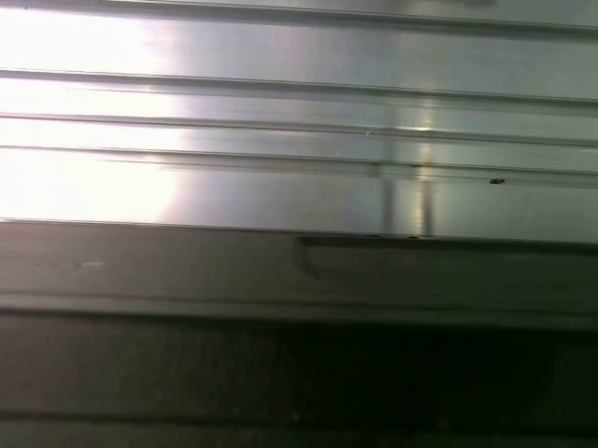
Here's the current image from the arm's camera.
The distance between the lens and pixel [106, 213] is 21.1 cm.
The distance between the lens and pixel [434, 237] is 21.8 cm.
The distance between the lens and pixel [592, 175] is 21.6 cm.
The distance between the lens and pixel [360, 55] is 20.2 cm.
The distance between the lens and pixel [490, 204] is 21.7 cm.
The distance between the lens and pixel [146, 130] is 20.6 cm.
